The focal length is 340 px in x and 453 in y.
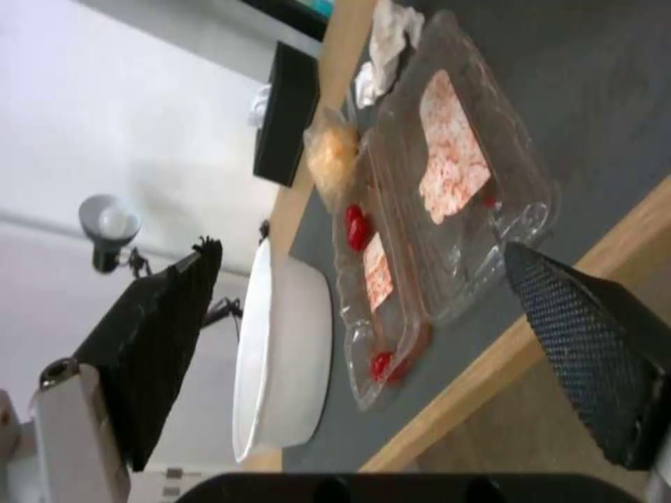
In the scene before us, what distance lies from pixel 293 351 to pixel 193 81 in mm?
596

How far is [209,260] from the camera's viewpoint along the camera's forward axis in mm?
115

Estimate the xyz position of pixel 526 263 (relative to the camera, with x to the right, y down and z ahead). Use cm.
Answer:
(6.2, 0.4, 11.0)

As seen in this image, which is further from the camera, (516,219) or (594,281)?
(516,219)

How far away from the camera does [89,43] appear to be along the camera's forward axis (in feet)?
2.282

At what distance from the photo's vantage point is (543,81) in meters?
0.208

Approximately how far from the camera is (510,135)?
0.739 feet

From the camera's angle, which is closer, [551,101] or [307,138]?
[551,101]

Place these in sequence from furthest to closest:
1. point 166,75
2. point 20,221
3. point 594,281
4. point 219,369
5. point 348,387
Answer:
point 219,369 > point 20,221 > point 166,75 > point 348,387 > point 594,281

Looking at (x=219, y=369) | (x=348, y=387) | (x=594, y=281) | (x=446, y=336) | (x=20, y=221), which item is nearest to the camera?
(x=594, y=281)

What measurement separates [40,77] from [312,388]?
78.5 cm

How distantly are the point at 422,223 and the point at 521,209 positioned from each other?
0.298 ft

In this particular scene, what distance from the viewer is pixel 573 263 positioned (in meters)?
0.175

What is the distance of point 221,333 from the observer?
127.0 cm

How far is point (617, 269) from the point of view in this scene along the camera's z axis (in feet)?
0.515

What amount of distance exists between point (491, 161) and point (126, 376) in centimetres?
23.5

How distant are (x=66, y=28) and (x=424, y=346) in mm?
827

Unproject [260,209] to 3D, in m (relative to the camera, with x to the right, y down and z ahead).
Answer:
(-0.230, -0.087, 1.020)

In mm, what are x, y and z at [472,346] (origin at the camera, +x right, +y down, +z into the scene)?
(92, 50, 230)

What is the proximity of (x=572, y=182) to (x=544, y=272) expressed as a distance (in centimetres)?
11.0

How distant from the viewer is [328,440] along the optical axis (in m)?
0.429

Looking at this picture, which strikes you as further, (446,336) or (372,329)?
(372,329)

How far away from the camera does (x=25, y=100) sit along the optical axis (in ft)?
2.439
